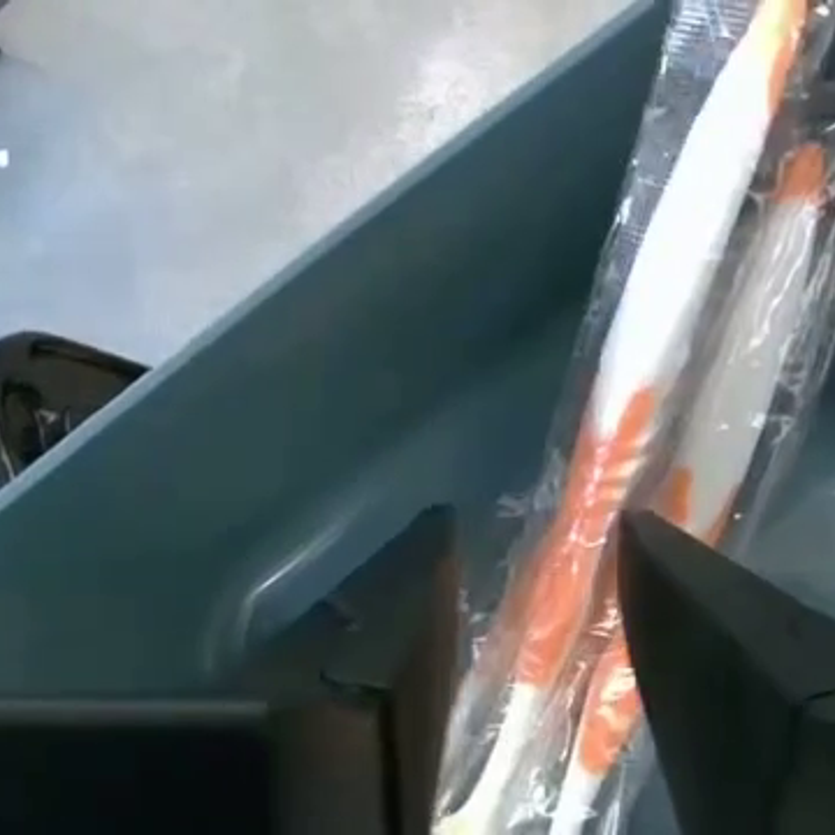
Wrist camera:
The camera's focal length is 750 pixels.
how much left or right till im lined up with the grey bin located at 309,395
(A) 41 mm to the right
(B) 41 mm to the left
(B)

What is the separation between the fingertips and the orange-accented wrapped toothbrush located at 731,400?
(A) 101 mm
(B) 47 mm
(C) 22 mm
(B)

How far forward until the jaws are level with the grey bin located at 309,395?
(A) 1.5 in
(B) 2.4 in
(A)

